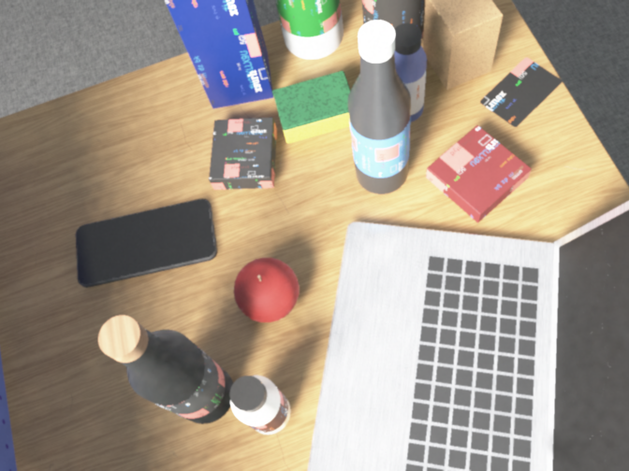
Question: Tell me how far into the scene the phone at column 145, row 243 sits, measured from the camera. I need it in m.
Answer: 0.740m

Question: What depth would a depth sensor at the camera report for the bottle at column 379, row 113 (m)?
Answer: 0.603m

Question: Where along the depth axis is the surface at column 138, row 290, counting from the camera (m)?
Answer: 0.727m

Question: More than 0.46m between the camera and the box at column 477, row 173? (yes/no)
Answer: Yes

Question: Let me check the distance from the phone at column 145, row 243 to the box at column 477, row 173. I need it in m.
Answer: 0.374m

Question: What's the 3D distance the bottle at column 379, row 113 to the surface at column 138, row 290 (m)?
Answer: 0.331m

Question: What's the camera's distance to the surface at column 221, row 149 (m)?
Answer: 0.756m

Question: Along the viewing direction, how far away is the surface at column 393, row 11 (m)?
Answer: 0.738m

